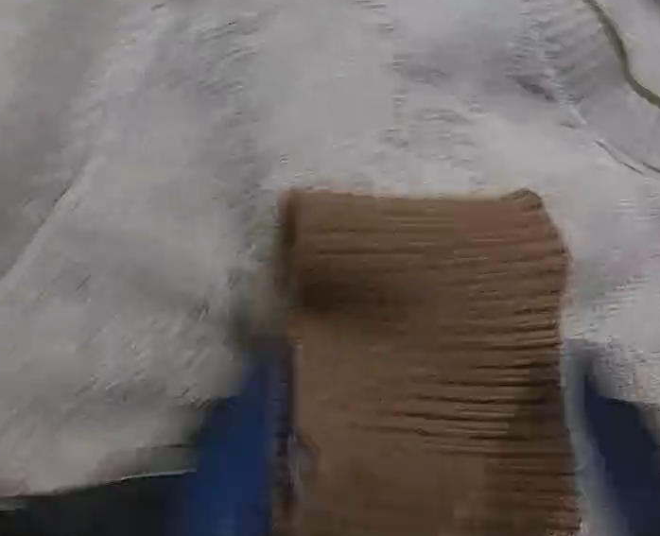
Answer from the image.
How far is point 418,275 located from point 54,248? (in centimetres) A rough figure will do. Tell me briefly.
Straight-line distance, point 418,275 to point 54,248: 8cm.
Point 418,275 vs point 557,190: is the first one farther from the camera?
No
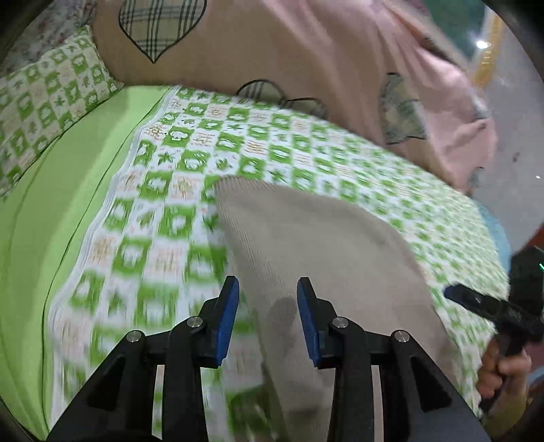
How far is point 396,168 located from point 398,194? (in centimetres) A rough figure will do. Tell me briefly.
Straight-line distance, point 396,168 to point 398,194: 11cm.
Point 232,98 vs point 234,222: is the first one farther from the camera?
Yes
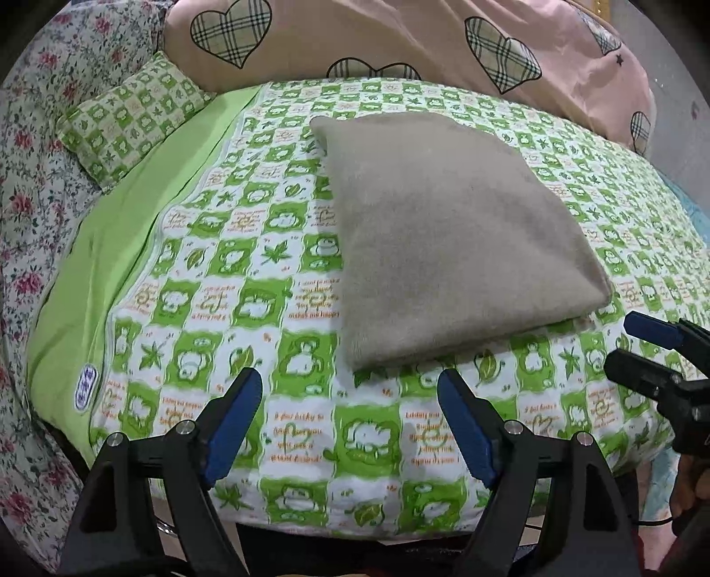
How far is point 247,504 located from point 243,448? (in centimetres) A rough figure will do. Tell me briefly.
Straight-line distance, point 247,504 to point 243,448: 4cm.
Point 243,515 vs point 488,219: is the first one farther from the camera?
No
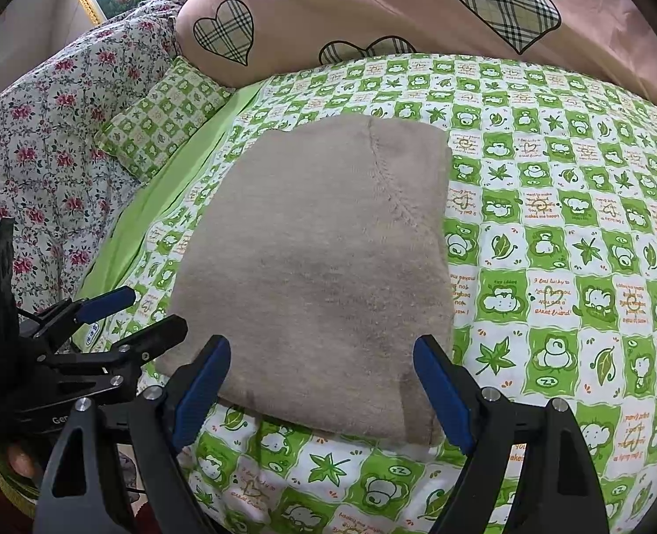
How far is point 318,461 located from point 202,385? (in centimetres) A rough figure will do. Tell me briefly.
Straight-line distance, point 318,461 to point 202,385: 11cm.
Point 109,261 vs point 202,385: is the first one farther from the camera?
Yes
